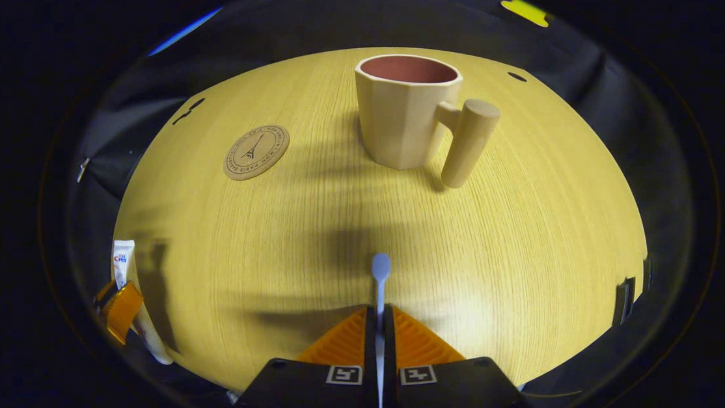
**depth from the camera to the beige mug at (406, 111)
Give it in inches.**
5

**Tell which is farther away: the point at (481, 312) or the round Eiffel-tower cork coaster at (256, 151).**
round Eiffel-tower cork coaster at (256, 151)

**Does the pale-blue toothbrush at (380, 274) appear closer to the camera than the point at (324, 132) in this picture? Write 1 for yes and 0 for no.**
1

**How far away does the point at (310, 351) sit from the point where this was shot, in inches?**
3

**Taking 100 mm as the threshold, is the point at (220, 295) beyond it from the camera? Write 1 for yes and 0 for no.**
1

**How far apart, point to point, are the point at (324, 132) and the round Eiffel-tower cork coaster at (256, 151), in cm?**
8

